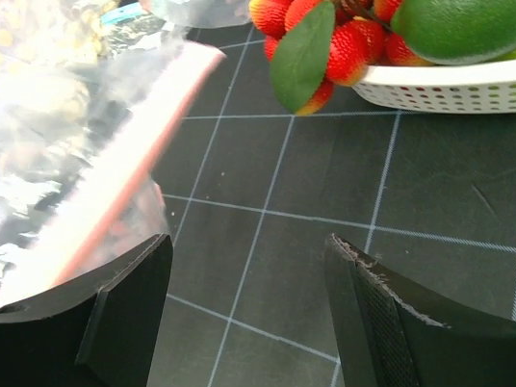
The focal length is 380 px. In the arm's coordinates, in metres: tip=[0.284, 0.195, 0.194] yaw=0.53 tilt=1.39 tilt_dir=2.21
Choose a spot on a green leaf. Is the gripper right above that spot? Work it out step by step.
Green leaf: at (299, 61)
Going straight down, the gripper lands at: (376, 316)
Offset right in the image ≈ 0.007 m (as if seen from straight overhead; perspective puts the point's pixel left of the landing spot)
Offset up in the image ≈ 0.145 m
Image right, in the arm's axes = (cos(yaw), sin(yaw)) = (cos(0.53), sin(0.53)) = (0.863, 0.506)
Image up, in the arm's axes = (-sin(yaw), cos(yaw)) = (-0.506, 0.863)
Move = offset right × image right + offset up × image up = 0.007 × (0.863, 0.506) + 0.145 × (-0.506, 0.863) = (-0.067, 0.129) m
Goal = tip + move = (0.284, 0.195) + (-0.067, 0.129) = (0.217, 0.324) m
Length of the move = √((-0.067)² + 0.129²) = 0.145 m
Lined up (within 0.02 m)? 0.145 ≥ 0.02, so no
